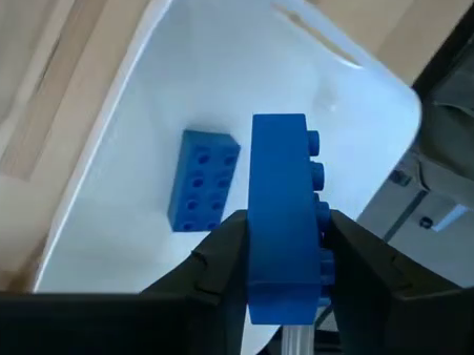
From the image, the width of the blue brick is estimated at 0.02 meters.
Relative to the camera, the blue brick sits at a depth of 0.10 meters.
